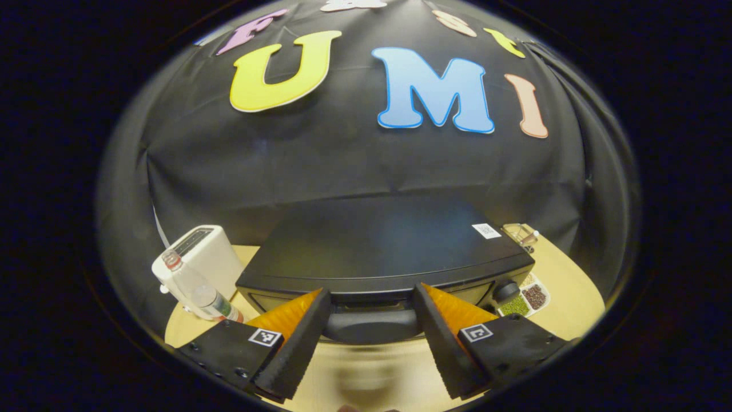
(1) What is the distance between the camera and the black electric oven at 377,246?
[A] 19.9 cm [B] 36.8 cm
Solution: A
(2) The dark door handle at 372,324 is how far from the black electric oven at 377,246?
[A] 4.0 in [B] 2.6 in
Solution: A
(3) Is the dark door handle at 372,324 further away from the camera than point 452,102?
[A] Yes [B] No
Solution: B
